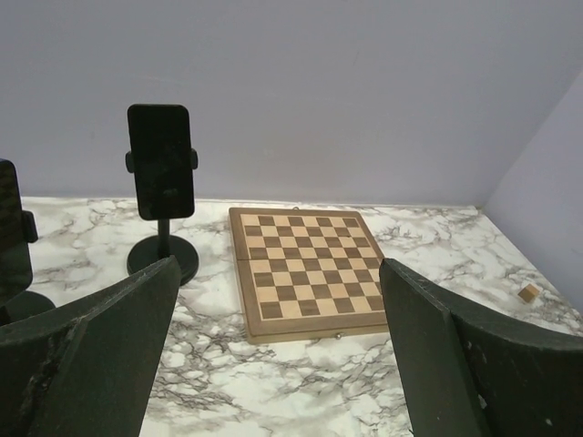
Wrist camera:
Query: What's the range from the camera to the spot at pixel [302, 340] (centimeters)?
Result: 54.3cm
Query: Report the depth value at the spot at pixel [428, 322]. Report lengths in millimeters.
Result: 97mm
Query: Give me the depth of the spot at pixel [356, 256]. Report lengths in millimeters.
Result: 681mm
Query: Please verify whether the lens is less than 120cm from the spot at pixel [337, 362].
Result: Yes
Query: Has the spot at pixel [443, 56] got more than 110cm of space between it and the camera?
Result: No
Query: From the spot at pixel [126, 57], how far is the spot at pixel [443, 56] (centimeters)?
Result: 56.5cm
